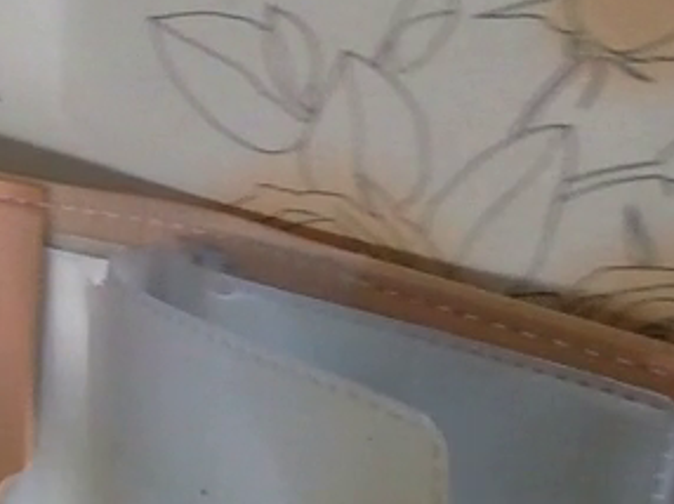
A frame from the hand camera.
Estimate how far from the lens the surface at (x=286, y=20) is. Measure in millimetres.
approx. 105 millimetres
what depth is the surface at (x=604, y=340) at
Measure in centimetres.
approx. 9.4 centimetres
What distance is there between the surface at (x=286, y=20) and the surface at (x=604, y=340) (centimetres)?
approx. 4.9 centimetres
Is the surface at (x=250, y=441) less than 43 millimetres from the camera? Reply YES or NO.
NO
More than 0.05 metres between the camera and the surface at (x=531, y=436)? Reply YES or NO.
YES
